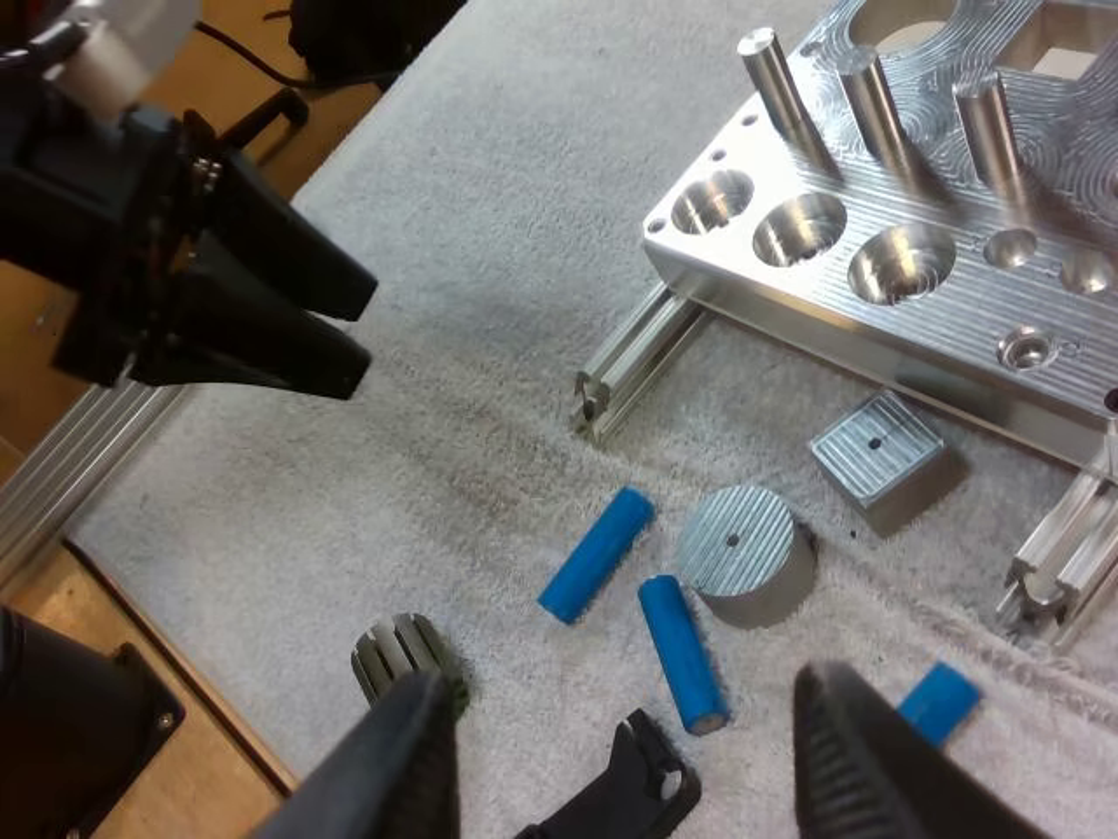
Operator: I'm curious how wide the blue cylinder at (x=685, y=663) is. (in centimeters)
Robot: Approx. 1.8 centimetres.
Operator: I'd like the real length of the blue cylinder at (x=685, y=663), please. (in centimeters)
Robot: Approx. 6.6 centimetres.
